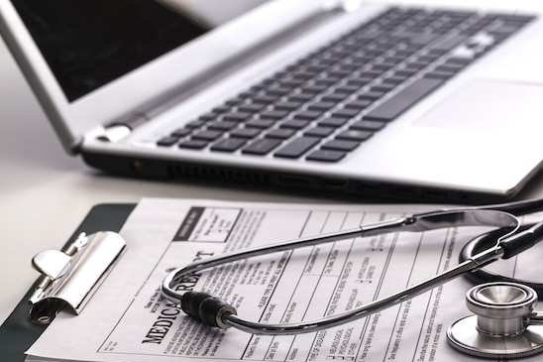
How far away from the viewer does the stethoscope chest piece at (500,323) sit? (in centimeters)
That's 69.6 cm.
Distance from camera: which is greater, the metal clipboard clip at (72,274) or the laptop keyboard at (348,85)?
The laptop keyboard is the more distant one.
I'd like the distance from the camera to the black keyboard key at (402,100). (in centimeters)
I'd estimate 97.6 cm.
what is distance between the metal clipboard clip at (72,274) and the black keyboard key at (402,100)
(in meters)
approx 0.276 m
